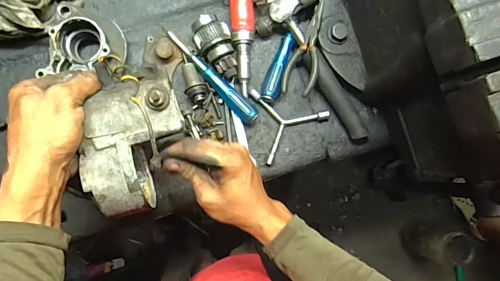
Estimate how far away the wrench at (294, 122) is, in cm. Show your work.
Opposite edges: (249, 90), (329, 117)
Physical size across the line of sight ~ 13.1 cm
Size in pixels = sqrt((329 - 249)**2 + (117 - 90)**2) = 84 px
Focal length ~ 340 px
Distance from the camera = focal length * physical size / size in pixels = 340 * 13.1 / 84 = 53.0 cm
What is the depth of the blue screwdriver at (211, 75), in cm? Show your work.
Opposite edges: (163, 28), (252, 122)
Physical size across the line of sight ~ 19.6 cm
Size in pixels = sqrt((252 - 163)**2 + (122 - 28)**2) = 129 px
Distance from the camera = focal length * physical size / size in pixels = 340 * 19.6 / 129 = 51.7 cm
